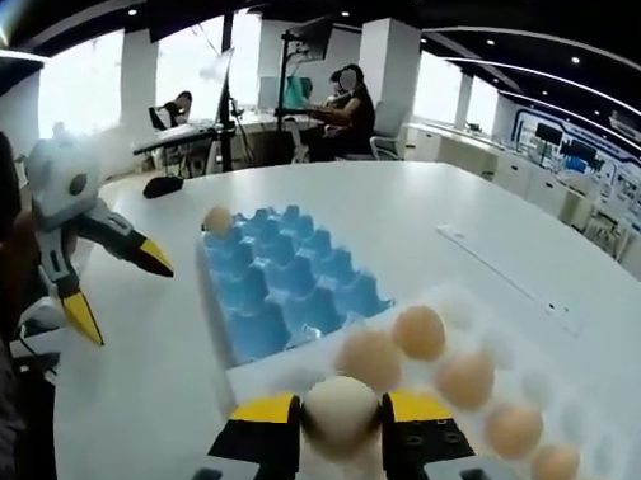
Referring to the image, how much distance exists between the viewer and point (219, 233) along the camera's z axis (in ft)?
1.032

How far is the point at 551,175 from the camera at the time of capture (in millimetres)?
1676

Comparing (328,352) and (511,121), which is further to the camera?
(511,121)

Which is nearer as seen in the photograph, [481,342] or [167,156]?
[481,342]

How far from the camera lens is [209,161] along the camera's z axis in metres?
1.962

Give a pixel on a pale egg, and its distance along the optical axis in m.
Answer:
(340, 408), 0.096 m

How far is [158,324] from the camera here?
216mm

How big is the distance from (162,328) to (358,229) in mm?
302

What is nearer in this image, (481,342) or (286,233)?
(481,342)

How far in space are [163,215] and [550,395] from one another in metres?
0.581

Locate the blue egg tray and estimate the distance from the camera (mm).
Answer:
[289, 288], 242 mm

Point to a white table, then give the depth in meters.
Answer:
(145, 400), 0.146 meters

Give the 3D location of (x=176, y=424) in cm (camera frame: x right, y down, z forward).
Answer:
(-10.6, 12.5, 13.6)

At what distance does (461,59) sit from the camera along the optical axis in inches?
170.88

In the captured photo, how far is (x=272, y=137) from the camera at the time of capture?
2115mm

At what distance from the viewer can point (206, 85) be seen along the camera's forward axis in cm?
73.0

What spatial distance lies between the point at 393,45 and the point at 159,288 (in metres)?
4.545

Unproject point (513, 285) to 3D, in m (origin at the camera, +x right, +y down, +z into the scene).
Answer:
(0.271, 0.057, 0.305)

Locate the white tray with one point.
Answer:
(570,394)

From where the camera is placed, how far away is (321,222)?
0.417 meters
